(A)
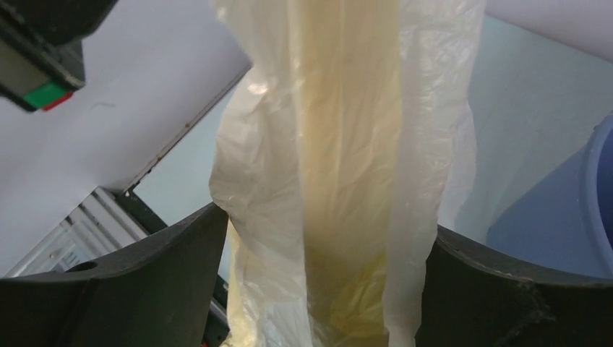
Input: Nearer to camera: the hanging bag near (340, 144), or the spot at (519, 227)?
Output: I'd say the hanging bag near (340, 144).
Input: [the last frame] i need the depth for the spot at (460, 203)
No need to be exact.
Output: It's 48 centimeters away.
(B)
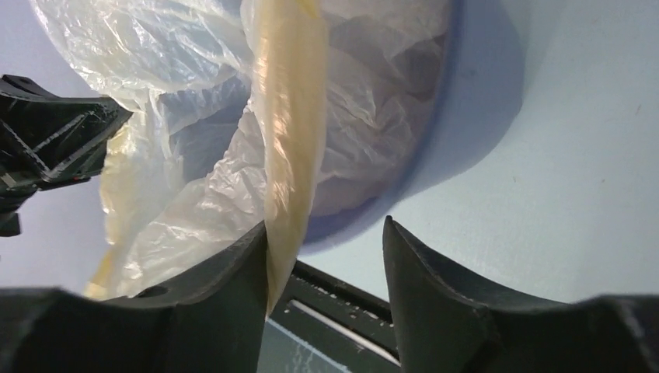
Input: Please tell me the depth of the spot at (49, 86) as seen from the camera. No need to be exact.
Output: That's 64 centimeters.
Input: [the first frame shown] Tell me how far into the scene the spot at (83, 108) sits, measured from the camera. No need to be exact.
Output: It's roughly 48 centimeters from the lens.
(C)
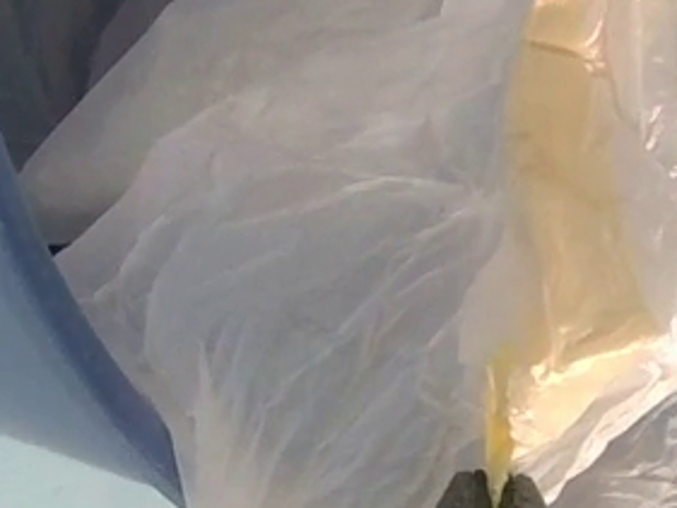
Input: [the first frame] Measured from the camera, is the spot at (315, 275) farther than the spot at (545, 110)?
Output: no
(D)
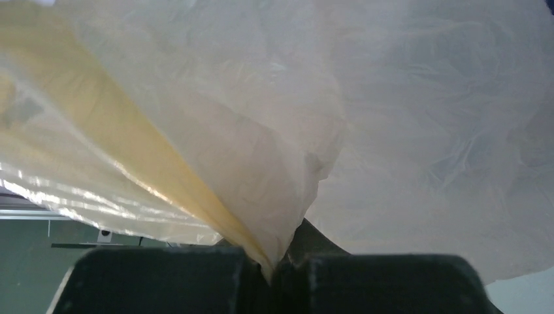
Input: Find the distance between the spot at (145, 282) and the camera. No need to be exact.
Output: Roughly 3 centimeters.
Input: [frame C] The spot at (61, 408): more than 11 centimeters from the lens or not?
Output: yes
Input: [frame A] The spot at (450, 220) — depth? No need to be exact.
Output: Somewhere near 48 centimeters.
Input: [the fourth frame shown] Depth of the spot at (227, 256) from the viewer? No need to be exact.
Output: That's 3 centimeters.
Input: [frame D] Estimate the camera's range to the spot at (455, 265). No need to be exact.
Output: Its depth is about 3 centimeters.
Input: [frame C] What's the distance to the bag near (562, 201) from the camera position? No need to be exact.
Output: Its depth is about 16 centimeters.
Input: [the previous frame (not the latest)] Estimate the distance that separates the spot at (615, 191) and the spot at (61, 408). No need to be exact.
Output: Looks like 10 centimeters.
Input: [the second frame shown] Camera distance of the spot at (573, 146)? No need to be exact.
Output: Depth: 33 centimeters.
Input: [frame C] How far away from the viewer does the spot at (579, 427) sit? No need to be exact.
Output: It's roughly 15 centimeters from the lens.
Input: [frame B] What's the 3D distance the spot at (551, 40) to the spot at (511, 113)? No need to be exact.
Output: Straight line: 8 centimeters.
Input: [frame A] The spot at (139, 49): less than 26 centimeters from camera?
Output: no
